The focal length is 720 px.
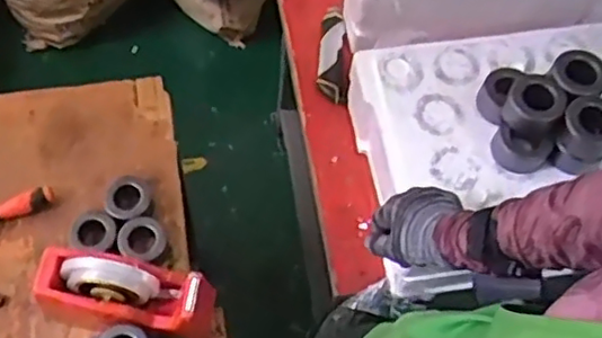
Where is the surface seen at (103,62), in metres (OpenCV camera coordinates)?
(-0.497, -0.268, 1.790)

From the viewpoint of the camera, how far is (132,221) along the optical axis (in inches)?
35.56

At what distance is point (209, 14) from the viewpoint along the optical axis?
5.734 feet

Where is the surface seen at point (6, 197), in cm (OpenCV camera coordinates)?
(-38.3, 3.7, 91.7)

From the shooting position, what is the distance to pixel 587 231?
547 millimetres

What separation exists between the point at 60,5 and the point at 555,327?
1522mm

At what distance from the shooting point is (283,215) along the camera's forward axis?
1.654 metres

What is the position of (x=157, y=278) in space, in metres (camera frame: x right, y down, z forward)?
(-0.166, 0.127, 0.825)

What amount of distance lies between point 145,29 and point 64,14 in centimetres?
20.0

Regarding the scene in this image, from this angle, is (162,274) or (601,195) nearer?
(601,195)

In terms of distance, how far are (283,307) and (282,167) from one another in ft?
1.123

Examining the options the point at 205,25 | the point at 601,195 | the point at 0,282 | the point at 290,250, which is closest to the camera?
the point at 601,195

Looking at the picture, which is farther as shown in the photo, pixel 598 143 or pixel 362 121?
pixel 362 121

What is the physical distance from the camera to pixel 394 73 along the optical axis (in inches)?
34.60

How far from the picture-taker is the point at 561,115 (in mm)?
791

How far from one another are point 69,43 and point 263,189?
0.601 metres

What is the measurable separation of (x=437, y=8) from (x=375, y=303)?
398 millimetres

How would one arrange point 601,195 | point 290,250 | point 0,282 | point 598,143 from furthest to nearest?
point 290,250, point 0,282, point 598,143, point 601,195

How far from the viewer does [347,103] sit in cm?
96.5

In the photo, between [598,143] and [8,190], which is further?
[8,190]

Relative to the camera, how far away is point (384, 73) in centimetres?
87.8

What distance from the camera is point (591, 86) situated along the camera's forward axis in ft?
2.671

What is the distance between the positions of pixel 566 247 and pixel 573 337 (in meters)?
0.252
